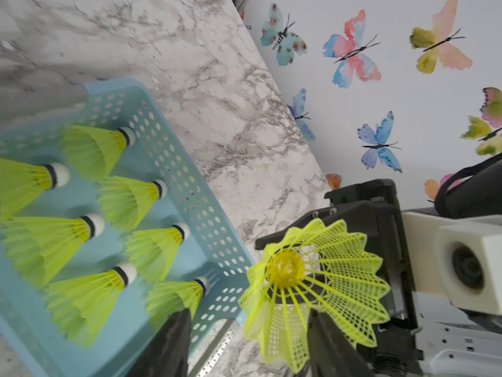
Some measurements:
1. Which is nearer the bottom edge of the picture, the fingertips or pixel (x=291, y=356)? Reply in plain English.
Pixel (x=291, y=356) is nearer the bottom of the picture than the fingertips.
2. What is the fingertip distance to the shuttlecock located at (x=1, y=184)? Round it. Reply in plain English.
Looks like 10 in.
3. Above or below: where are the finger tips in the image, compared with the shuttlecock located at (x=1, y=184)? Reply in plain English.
In the image, the finger tips are below the shuttlecock located at (x=1, y=184).
